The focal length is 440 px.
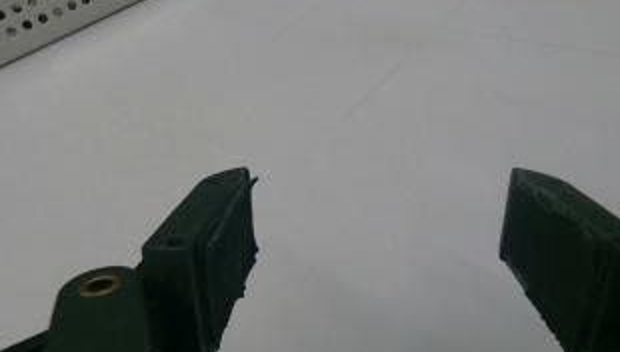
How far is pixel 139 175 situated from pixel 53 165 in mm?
64

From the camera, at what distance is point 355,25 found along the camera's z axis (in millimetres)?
353

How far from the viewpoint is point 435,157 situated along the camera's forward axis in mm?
223

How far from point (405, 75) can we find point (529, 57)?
0.271 feet

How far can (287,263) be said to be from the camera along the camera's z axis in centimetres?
19.1

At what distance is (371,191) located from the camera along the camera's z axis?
21.3cm

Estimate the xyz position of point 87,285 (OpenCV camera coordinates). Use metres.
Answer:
(-0.034, 0.017, 0.070)

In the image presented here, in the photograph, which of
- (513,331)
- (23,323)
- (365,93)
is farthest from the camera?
(365,93)

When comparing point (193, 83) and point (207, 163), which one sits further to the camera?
point (193, 83)

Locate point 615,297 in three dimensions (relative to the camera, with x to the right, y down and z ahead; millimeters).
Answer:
(49, 19, 65)

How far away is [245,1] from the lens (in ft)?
1.404

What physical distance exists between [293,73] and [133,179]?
0.129 meters

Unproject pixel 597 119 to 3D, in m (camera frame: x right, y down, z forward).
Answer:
(0.154, -0.031, 0.222)

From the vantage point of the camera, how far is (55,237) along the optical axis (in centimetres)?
22.8

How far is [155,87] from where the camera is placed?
32.8 cm

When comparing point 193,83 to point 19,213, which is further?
point 193,83

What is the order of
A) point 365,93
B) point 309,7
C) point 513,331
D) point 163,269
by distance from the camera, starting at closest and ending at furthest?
point 163,269, point 513,331, point 365,93, point 309,7

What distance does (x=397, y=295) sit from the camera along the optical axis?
169 millimetres

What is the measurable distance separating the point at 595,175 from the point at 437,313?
0.106 metres

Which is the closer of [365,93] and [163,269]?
[163,269]

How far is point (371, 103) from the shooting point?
0.882 feet

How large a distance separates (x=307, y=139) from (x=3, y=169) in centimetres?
19.0

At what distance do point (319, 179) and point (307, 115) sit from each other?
0.195ft
